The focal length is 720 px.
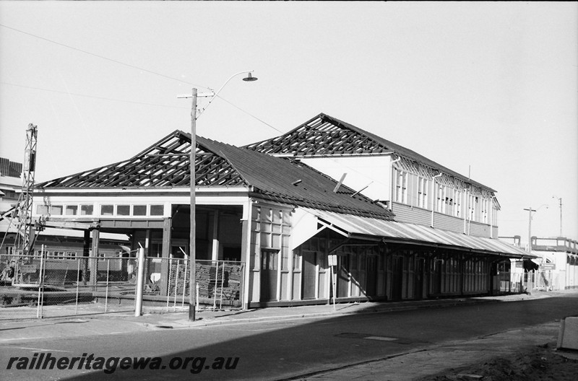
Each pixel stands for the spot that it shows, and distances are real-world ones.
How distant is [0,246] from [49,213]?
44.8 ft

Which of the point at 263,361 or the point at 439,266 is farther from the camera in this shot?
the point at 439,266

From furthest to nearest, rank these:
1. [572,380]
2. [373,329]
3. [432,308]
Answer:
[432,308] > [373,329] > [572,380]

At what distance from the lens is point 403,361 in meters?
14.6

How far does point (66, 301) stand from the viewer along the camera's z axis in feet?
98.7

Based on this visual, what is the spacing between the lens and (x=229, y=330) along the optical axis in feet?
69.2

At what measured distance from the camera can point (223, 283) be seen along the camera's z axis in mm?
28578

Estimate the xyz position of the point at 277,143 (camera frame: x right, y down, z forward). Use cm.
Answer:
(-75, -316, 4828)

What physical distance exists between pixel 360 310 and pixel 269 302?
4.32 metres

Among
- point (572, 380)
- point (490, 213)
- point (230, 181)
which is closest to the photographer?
point (572, 380)

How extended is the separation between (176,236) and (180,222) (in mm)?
976

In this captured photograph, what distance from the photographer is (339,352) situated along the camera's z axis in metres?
16.3

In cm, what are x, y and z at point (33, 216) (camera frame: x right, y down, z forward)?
(-1188, 119, 3359)

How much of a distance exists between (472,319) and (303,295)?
7785 millimetres

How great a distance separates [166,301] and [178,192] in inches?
181

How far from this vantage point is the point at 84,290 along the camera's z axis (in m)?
32.1

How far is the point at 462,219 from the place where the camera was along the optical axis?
56.4m

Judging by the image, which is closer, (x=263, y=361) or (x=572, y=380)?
(x=572, y=380)

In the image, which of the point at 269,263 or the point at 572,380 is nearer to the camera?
the point at 572,380

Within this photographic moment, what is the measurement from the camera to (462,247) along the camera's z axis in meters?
43.4

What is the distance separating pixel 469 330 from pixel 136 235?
69.0 feet

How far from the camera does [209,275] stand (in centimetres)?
2844

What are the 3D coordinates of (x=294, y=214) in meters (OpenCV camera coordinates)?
(0.24, 1.08, 32.12)
